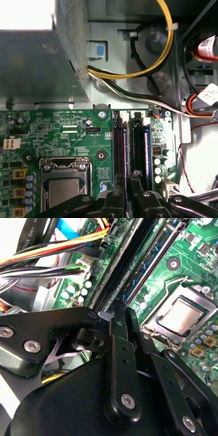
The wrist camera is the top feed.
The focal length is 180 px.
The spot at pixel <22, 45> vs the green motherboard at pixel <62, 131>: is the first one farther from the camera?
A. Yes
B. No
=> B
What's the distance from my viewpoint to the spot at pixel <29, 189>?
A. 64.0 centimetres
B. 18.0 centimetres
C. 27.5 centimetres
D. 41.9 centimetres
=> B
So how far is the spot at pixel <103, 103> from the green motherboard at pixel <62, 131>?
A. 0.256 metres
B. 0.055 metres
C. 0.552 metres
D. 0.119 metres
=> B
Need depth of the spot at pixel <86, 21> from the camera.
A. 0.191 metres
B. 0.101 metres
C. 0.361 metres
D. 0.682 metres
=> A
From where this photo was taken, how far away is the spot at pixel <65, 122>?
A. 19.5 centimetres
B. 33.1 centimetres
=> A
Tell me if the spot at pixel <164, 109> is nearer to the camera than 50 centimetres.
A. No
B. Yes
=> B
